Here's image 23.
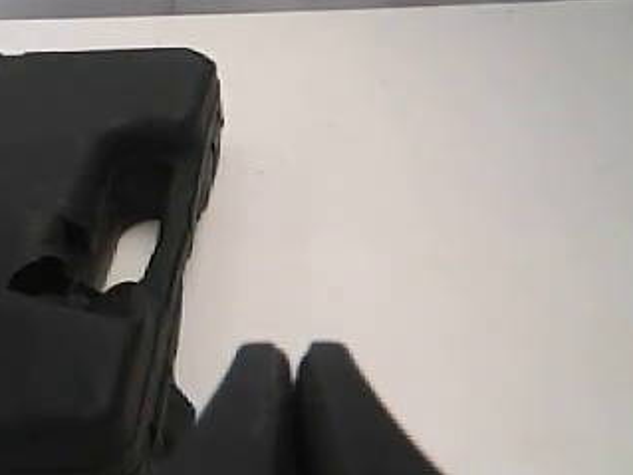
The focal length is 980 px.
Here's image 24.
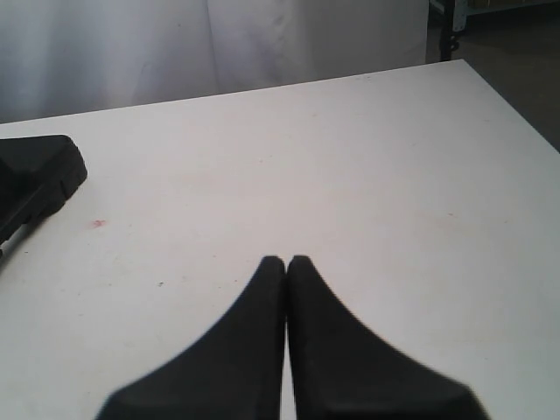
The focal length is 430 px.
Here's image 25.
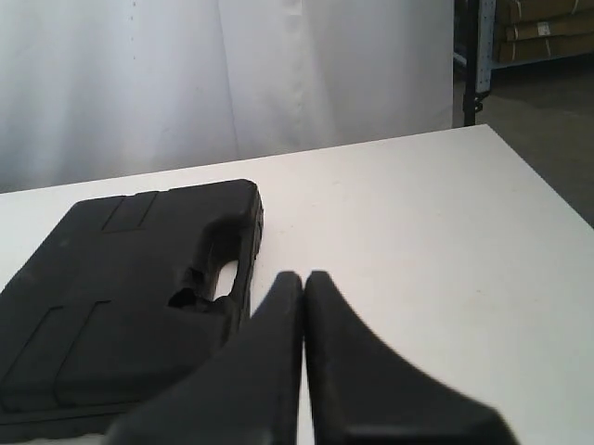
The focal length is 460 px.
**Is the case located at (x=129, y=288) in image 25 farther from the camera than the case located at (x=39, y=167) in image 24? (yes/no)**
No.

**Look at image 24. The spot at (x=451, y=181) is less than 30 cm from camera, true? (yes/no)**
No.

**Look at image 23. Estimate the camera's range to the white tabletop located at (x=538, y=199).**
49.0 cm.

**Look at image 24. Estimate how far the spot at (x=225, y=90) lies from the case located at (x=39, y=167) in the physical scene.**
43.3 cm.

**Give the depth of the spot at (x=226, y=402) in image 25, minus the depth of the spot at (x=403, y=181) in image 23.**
-44.7 cm.

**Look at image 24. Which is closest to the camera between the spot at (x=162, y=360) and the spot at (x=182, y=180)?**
The spot at (x=162, y=360).

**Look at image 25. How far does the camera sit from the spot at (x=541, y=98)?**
239.0 cm.

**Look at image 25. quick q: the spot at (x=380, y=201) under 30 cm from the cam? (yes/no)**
No.

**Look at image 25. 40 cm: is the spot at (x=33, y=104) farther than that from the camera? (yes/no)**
Yes.

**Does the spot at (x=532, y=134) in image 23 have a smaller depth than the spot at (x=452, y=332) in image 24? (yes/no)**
No.

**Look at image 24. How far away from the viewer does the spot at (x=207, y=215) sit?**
43.7 cm.

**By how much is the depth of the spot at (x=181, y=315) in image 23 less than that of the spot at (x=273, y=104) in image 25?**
39.9 cm.

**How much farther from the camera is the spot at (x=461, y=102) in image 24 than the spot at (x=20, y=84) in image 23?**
7.4 cm.

